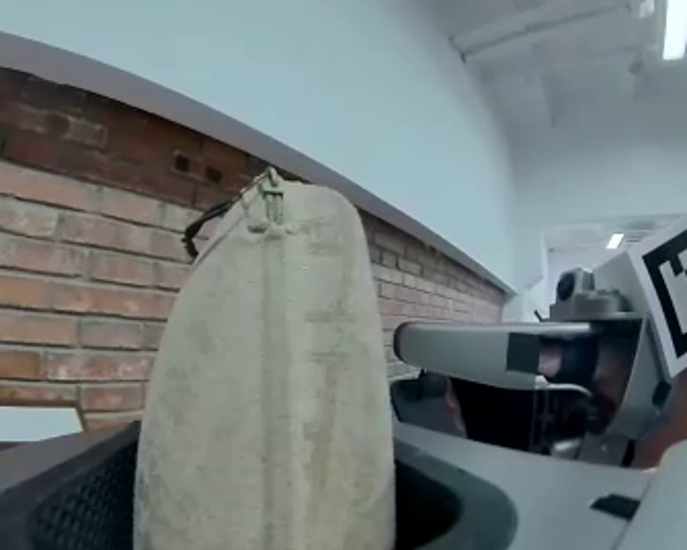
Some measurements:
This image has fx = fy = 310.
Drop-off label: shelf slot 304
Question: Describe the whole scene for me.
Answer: A worn beige zipped pouch or case stands upright in the foreground, with dark textured material on either side of its base. Behind it is a brick wall with a pale, smooth surface above, and to the right there is some grey and black equipment beside a panel with a black and white marker. Ceiling lights are visible at the upper right and further back.

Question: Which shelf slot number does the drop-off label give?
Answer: The label gives shelf slot 304.

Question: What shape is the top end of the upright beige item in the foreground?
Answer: Its top end is rounded and narrower than the part below it.

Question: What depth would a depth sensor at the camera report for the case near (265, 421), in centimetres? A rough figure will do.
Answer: 7

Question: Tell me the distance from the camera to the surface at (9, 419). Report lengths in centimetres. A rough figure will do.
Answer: 20

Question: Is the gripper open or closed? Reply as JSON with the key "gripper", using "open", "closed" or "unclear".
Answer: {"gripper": "unclear"}

